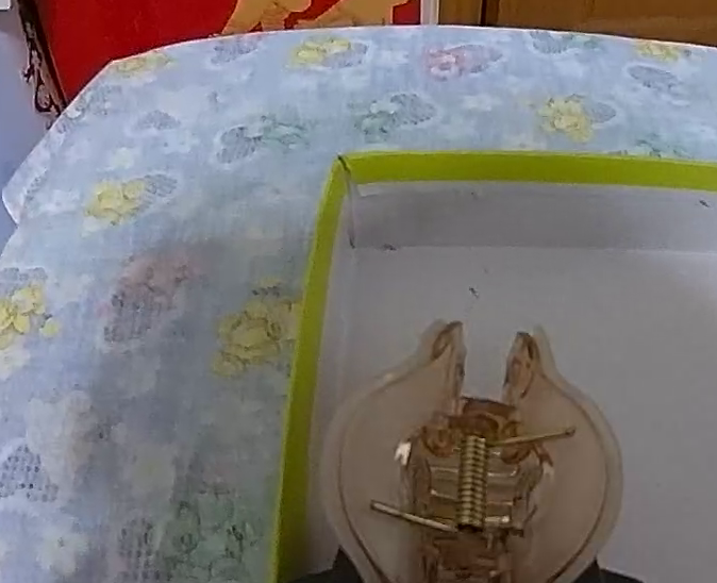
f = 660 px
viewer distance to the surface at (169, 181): 9 in
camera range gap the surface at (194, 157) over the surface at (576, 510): 6 in
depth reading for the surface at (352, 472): 4 in
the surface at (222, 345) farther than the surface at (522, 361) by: 2 in
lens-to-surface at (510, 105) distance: 10 in
